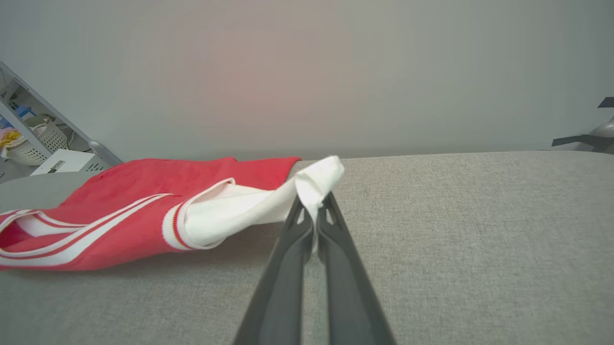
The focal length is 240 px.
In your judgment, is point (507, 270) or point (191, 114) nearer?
point (507, 270)

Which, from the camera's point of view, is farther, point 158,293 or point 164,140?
point 164,140

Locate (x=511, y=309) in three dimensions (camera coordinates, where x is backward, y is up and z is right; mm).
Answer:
(-150, -93, 136)

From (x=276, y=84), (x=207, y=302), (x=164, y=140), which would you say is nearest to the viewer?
(x=207, y=302)

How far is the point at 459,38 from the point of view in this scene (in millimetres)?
308

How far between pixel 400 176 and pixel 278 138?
31.7 cm

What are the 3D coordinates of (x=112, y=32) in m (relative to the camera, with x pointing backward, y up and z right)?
(-0.373, 0.230, -0.319)

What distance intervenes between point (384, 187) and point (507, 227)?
0.103 meters

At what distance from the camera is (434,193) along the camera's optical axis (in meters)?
0.220

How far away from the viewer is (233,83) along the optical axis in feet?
1.374

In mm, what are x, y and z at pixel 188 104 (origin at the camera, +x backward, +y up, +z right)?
(-478, 136, -241)

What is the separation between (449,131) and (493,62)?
0.131 meters

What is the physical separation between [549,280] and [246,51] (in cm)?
43.2

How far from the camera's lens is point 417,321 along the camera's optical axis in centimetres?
15.5

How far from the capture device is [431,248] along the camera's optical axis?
18.5 cm

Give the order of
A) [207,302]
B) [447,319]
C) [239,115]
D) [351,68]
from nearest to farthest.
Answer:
[447,319] < [207,302] < [351,68] < [239,115]

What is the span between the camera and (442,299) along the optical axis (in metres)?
0.161

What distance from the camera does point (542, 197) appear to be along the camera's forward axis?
19.9cm

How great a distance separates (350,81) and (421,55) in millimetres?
107

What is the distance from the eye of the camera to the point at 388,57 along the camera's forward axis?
34.3 centimetres

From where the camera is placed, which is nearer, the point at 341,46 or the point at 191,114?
the point at 341,46

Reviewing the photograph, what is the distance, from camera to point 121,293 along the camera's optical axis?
0.205 m

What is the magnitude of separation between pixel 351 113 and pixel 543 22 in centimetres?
27.6
